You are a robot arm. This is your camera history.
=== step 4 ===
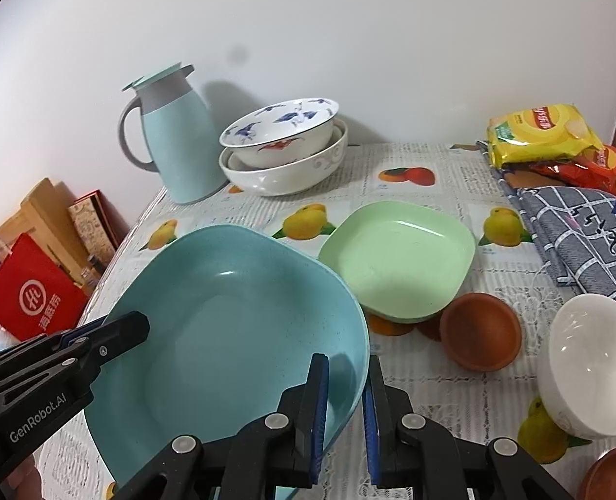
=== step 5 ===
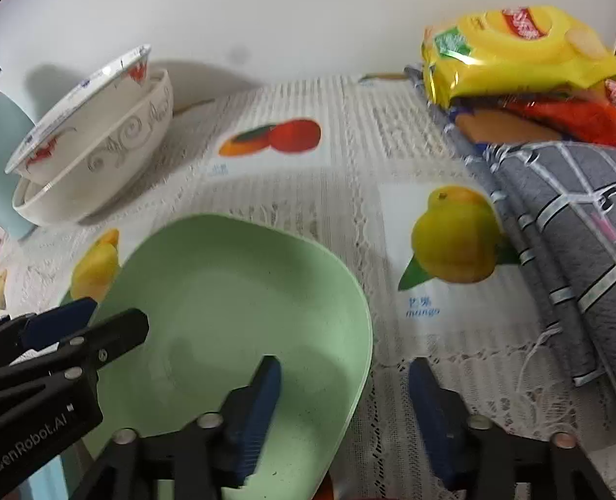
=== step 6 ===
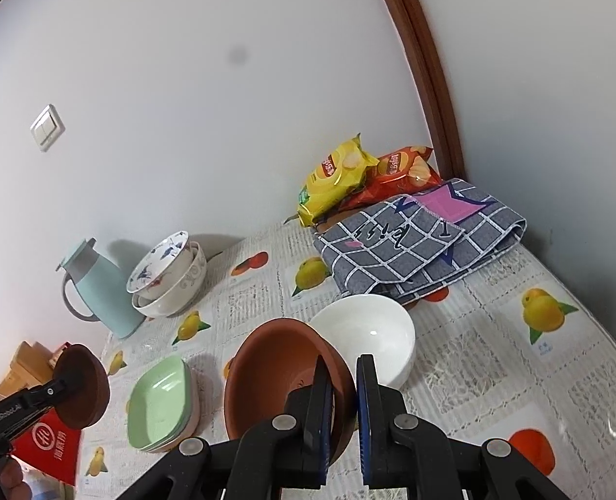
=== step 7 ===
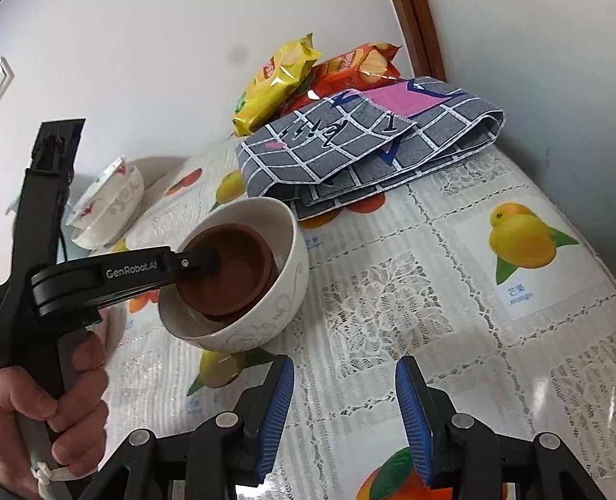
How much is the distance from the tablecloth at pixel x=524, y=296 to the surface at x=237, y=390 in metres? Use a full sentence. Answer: Between the tablecloth at pixel x=524, y=296 and the surface at x=237, y=390, the distance is 0.205 meters.
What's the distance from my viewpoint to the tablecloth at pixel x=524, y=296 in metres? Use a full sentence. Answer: The tablecloth at pixel x=524, y=296 has a depth from the camera of 0.147 meters.
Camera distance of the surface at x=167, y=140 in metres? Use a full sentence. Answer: The camera sees the surface at x=167, y=140 at a depth of 0.559 meters.
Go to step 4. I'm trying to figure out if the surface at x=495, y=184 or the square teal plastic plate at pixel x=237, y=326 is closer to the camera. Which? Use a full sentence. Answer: Comparing how far the surface at x=495, y=184 and the square teal plastic plate at pixel x=237, y=326 are from the camera, the nearer is the square teal plastic plate at pixel x=237, y=326.
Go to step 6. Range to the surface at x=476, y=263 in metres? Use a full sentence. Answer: The photo places the surface at x=476, y=263 at a depth of 0.338 meters.
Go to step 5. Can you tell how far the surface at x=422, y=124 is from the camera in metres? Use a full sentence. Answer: The camera is separated from the surface at x=422, y=124 by 0.219 meters.
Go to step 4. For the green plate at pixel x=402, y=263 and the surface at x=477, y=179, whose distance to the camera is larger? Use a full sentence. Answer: From the camera's viewpoint, the farther of the green plate at pixel x=402, y=263 and the surface at x=477, y=179 is the surface at x=477, y=179.
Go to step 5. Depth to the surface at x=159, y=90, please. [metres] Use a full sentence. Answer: Along the camera's viewing axis, the surface at x=159, y=90 is 0.201 meters out.
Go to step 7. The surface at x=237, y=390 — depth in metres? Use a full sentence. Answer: The distance between the camera and the surface at x=237, y=390 comes out to 0.197 meters.
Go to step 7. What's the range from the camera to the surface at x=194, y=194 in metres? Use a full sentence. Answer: From the lens, the surface at x=194, y=194 is about 0.437 meters away.
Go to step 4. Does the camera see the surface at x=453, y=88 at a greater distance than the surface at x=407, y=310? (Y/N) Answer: Y
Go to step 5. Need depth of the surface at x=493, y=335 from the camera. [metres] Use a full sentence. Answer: The surface at x=493, y=335 sits 0.120 meters from the camera.
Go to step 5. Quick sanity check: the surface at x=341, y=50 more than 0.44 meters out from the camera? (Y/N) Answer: N
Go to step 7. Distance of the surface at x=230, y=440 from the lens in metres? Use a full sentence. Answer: The depth of the surface at x=230, y=440 is 0.067 meters.
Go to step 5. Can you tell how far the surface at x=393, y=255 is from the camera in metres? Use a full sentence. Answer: Relative to the camera, the surface at x=393, y=255 sits at a depth of 0.154 meters.
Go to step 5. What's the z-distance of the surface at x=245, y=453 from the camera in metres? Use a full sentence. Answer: The z-distance from the camera to the surface at x=245, y=453 is 0.065 meters.
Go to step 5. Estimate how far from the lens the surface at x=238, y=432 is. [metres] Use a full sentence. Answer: The surface at x=238, y=432 is at a depth of 0.068 meters.
